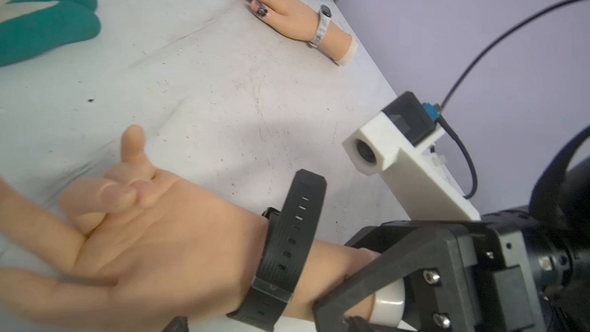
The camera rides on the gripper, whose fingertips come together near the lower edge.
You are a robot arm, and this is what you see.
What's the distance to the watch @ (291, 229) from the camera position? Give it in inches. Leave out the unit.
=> 4.8
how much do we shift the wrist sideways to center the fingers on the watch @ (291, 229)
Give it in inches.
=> right 0.4
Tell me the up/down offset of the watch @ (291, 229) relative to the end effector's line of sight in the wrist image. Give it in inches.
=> up 0.7
